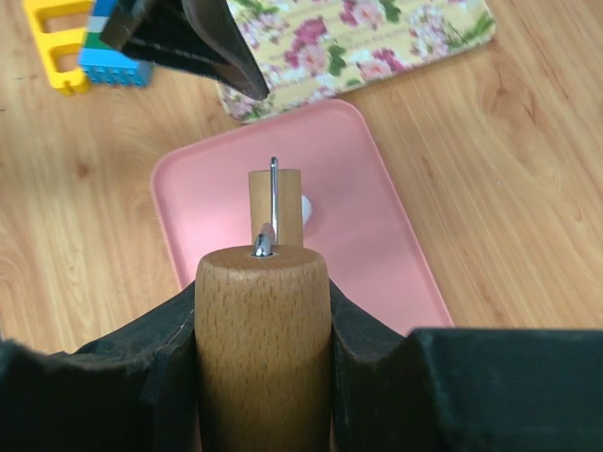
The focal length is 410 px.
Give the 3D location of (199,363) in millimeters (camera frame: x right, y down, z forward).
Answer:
(-23, 31, 91)

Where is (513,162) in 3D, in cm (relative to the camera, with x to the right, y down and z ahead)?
(20.9, -6.3, 40.7)

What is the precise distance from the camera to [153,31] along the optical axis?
0.18 meters

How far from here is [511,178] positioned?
40.3cm

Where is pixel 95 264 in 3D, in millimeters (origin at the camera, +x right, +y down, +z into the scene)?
(-200, 37, 383)

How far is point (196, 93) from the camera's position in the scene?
424 millimetres

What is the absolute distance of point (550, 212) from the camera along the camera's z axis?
1.297ft

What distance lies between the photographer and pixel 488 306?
1.231 feet

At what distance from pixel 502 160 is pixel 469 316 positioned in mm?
158

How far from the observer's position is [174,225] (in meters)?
0.39

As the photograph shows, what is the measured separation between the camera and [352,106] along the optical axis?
15.96 inches

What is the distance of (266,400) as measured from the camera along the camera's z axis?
8.7 cm

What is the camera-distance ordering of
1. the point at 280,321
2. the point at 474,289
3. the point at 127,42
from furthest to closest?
the point at 474,289, the point at 127,42, the point at 280,321

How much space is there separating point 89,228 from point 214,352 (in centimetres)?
35.8

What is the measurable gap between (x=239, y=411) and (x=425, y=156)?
1.198ft

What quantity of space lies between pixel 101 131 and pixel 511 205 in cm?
42.0

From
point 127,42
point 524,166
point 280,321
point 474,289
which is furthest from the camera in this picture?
point 524,166

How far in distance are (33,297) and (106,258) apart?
7.8 centimetres

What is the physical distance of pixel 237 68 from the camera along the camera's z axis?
0.19 m

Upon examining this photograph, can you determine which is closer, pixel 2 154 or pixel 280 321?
pixel 280 321

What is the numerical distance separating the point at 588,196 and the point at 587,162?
0.04 m

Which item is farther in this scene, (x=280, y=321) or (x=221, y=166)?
(x=221, y=166)

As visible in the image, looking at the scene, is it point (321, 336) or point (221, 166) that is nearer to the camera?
point (321, 336)
